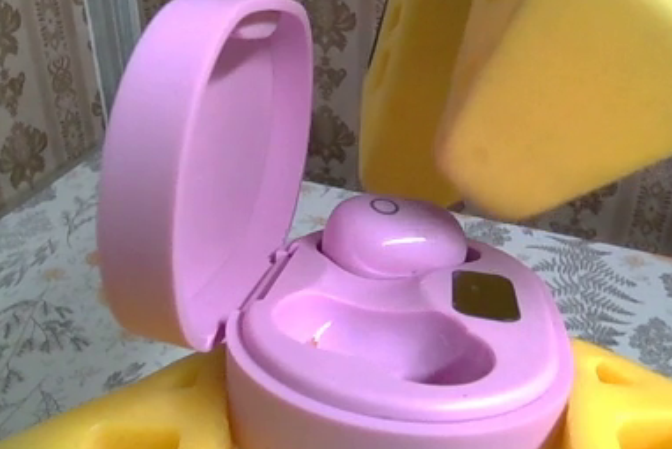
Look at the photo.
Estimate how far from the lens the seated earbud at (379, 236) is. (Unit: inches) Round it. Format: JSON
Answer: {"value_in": 4}
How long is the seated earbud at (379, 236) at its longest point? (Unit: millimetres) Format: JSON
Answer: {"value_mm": 20}
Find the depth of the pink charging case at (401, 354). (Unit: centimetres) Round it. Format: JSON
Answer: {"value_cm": 8}
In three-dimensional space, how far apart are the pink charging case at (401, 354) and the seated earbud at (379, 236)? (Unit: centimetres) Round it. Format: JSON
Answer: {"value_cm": 2}
